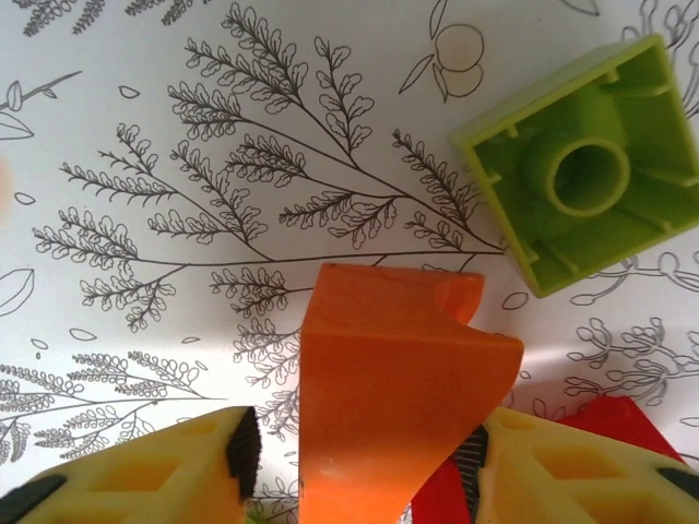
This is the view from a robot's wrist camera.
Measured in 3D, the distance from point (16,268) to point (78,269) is 16mm.
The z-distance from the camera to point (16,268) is 106mm.
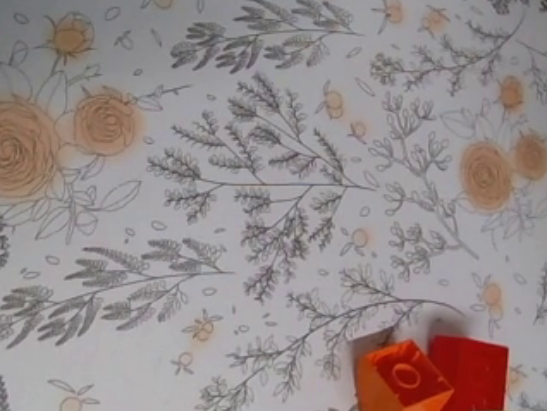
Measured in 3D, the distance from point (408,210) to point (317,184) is 58mm.
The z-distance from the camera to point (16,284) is 249mm.
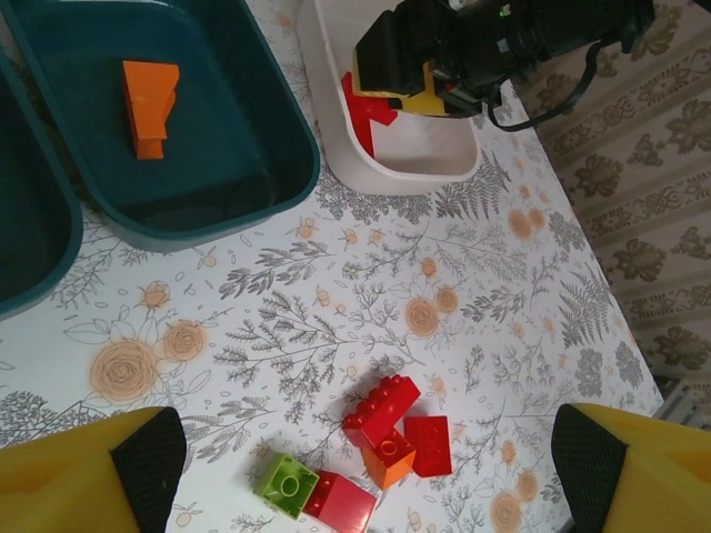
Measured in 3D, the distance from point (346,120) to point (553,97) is 467mm.
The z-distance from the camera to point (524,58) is 292mm.
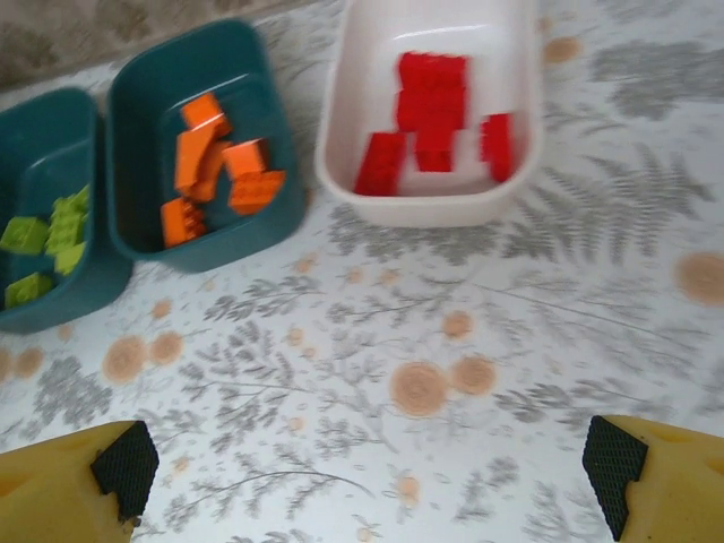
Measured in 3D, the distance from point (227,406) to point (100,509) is 289mm.
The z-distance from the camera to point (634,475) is 79mm.
